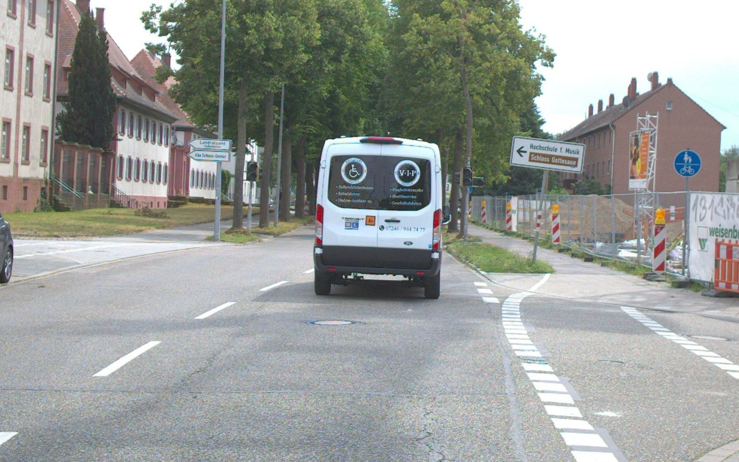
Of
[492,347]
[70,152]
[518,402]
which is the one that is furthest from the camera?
[70,152]

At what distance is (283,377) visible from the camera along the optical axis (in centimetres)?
1229

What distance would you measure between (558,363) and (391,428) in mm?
4780

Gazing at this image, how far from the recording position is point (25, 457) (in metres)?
8.36

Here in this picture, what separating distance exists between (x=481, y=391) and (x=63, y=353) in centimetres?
436

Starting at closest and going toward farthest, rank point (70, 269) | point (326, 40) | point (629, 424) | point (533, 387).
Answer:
point (629, 424), point (533, 387), point (70, 269), point (326, 40)

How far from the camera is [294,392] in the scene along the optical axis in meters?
11.4

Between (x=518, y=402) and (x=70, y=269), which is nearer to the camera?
(x=518, y=402)

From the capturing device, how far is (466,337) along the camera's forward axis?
16.3 meters

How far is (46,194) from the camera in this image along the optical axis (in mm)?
72245

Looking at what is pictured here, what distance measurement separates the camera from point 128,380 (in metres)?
12.0

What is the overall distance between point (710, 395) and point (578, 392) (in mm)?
1301

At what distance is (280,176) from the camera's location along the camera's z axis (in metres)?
64.7

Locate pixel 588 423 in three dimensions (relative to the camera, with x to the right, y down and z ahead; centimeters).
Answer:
(152, 134, 1013)

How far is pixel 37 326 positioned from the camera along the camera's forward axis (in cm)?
1665

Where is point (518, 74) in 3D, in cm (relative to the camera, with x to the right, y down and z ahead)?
(678, -708, 6625)

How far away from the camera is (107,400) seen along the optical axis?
1072 cm

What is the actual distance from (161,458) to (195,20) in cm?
4652

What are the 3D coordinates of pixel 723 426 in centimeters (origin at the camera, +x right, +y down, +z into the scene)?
(253, 139, 1042)

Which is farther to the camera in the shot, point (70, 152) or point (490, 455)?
point (70, 152)

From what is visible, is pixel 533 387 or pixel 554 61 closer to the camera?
pixel 533 387

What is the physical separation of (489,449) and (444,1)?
59.7 metres

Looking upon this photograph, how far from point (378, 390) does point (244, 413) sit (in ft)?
5.71
